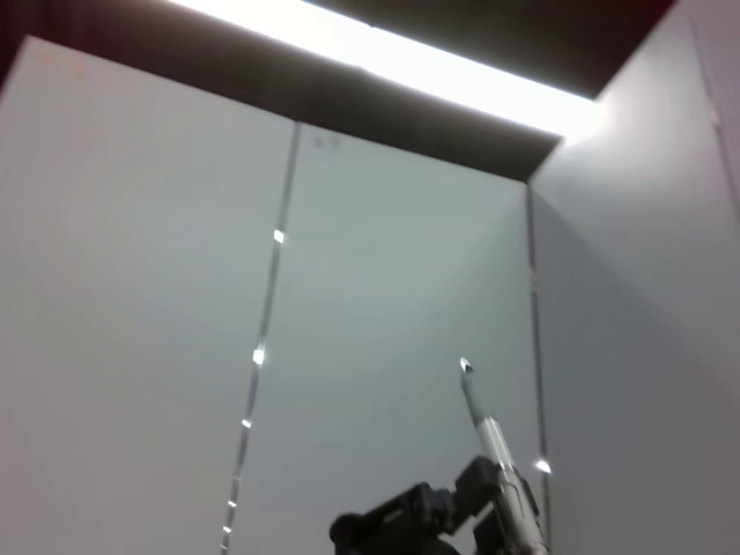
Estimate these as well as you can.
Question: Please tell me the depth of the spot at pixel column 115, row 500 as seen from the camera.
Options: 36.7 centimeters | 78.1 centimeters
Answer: 78.1 centimeters

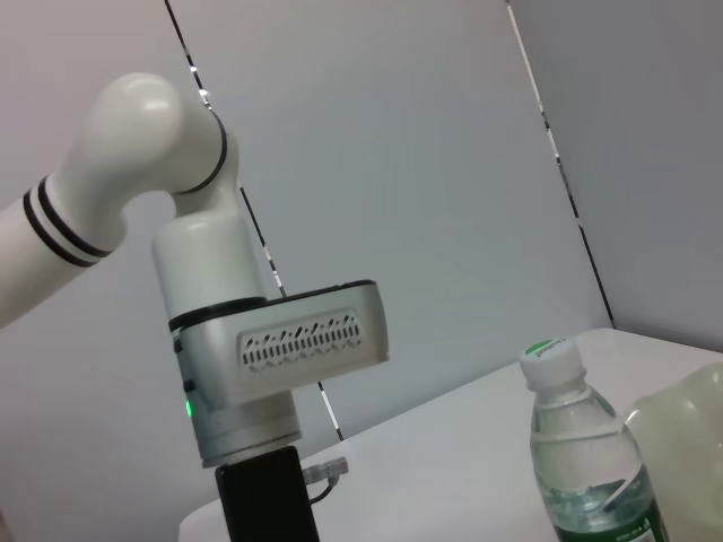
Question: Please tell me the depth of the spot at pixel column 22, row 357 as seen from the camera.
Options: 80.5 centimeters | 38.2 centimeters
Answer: 80.5 centimeters

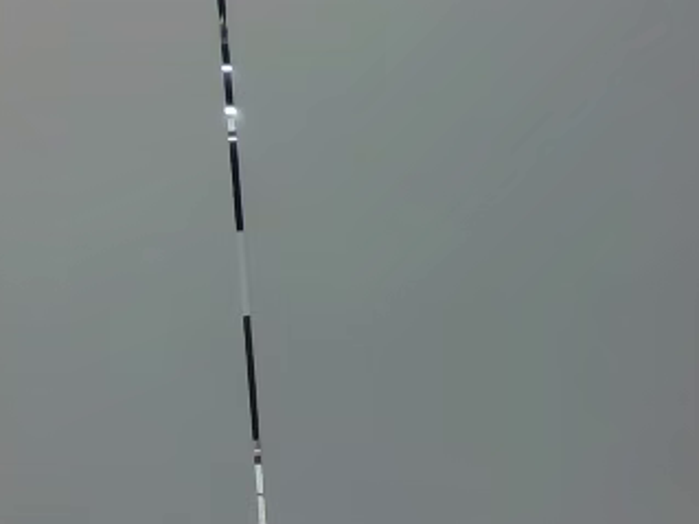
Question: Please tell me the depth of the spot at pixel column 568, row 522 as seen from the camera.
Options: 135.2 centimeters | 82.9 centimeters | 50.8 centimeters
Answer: 82.9 centimeters

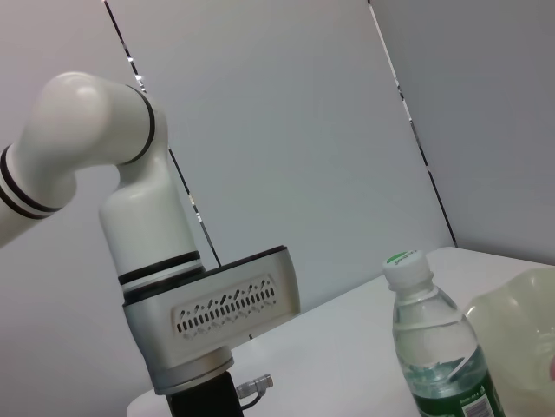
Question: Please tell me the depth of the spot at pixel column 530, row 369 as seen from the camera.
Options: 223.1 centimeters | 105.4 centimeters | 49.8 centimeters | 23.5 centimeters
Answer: 49.8 centimeters

